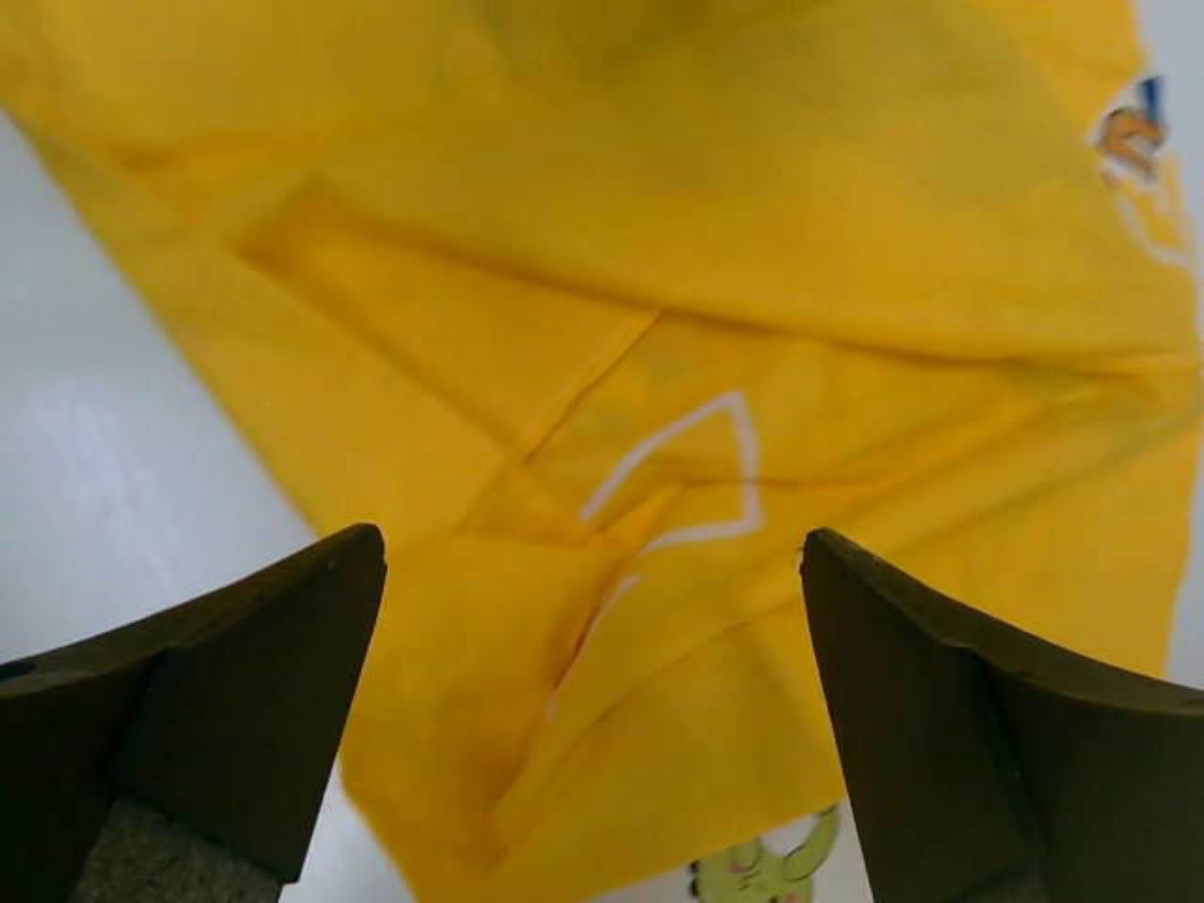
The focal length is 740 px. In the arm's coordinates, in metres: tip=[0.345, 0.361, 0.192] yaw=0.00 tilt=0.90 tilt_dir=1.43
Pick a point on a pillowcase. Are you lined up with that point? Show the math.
Pillowcase: at (657, 283)
Where the gripper would land if it went straight down: (542, 500)
Offset right in the picture ≈ 0.046 m
Offset up in the picture ≈ 0.089 m
Picture right, in the arm's axes = (cos(yaw), sin(yaw)) = (cos(0.00), sin(0.00)) = (1.000, 0.000)
Picture up, in the arm's axes = (-sin(yaw), cos(yaw)) = (0.000, 1.000)
Move = offset right * picture right + offset up * picture up = 0.046 * (1.000, 0.000) + 0.089 * (0.000, 1.000) = (0.046, 0.089) m
Goal = tip + move = (0.345, 0.361) + (0.046, 0.089) = (0.391, 0.450) m
Distance to move = sqrt(0.046^2 + 0.089^2) = 0.100 m
Lined up (within 0.02 m)? 0.100 >= 0.02, so no
